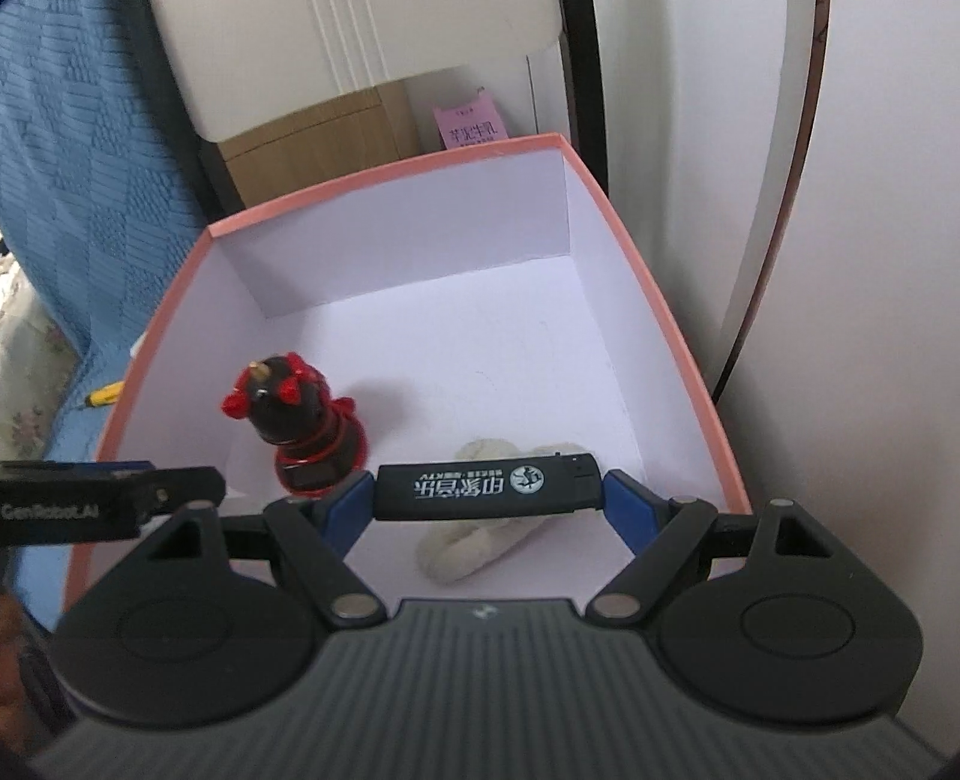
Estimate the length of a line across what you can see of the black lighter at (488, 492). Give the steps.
True span ≈ 1.7 cm
Opposite edges: (486, 460), (490, 519)
Span in pixels = √((490 − 486)² + (519 − 460)²) = 59 px
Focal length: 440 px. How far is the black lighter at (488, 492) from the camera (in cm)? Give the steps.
Depth = focal length × true span / span in pixels = 440 × 1.7 / 59 = 12.7 cm
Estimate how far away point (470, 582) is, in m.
0.228
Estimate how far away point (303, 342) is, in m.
0.359
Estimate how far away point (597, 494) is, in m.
0.121
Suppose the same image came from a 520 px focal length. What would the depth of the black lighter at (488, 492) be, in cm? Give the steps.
Depth = focal length × true span / span in pixels = 520 × 1.7 / 59 = 15.0 cm
